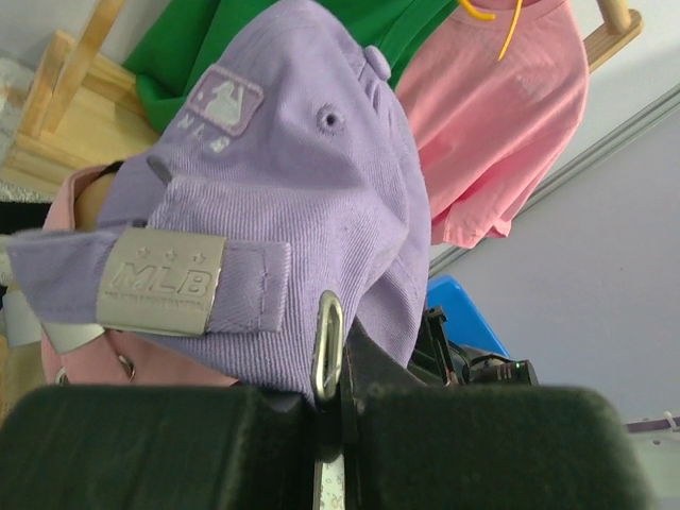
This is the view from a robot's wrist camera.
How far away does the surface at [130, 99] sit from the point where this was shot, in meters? It's about 0.574 m away.
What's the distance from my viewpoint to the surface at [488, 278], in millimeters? About 1022 mm from the camera.
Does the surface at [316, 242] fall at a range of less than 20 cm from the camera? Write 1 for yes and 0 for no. 1
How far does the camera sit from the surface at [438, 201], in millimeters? 528 mm or so.
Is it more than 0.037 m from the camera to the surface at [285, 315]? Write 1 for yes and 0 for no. 1
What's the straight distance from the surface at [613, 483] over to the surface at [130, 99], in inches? About 26.6 in.
